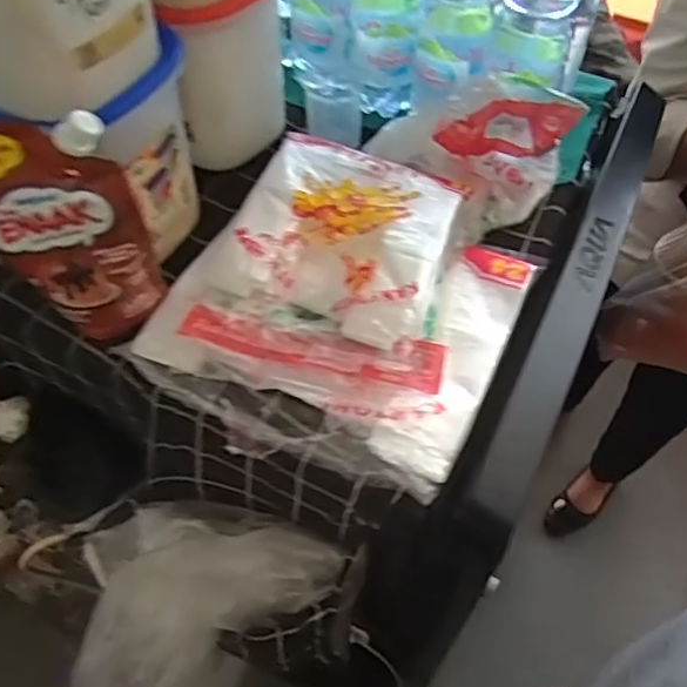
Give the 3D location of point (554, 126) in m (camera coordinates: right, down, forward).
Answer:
(0.184, -0.189, 0.559)

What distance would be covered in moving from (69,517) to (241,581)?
0.460ft

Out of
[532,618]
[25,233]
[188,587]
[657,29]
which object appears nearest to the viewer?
[25,233]

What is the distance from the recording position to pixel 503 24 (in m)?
0.545

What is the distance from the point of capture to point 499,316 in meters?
0.501

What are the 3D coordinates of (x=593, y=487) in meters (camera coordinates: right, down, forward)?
(0.583, 0.334, 1.520)

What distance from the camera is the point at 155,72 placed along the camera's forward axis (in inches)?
17.45

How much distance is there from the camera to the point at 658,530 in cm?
153.0

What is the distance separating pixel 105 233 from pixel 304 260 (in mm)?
144

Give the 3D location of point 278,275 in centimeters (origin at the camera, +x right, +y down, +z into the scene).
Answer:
(-4.7, -5.2, 50.2)

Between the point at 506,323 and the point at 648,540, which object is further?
the point at 648,540

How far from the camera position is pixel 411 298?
18.76 inches

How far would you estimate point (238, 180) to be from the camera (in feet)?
1.983

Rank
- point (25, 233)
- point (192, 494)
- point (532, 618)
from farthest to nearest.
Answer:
point (532, 618) → point (192, 494) → point (25, 233)

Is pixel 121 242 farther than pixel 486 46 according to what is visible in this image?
No

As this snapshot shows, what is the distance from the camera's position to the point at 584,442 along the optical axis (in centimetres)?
153.5

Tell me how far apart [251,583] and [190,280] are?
0.227 m

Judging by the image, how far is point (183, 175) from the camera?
1.674ft

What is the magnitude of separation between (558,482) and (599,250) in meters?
1.155

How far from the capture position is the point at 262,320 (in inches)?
19.25

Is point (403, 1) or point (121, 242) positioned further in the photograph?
point (403, 1)

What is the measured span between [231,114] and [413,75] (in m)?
0.174

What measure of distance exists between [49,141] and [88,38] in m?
0.062
